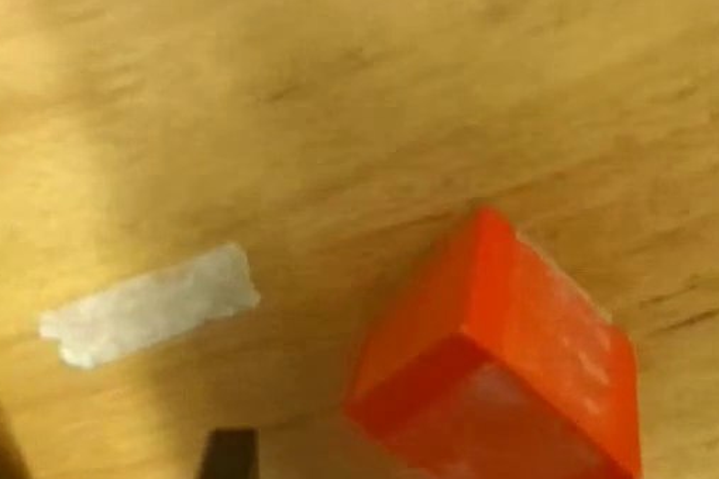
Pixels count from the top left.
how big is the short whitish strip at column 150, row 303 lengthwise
Around 40 millimetres, longest side.
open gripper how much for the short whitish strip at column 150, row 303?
Just about 13 millimetres.
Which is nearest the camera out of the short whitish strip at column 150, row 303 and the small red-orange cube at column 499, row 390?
It looks like the small red-orange cube is nearer.
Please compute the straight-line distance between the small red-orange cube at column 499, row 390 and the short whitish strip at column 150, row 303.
It comes to 75 millimetres.
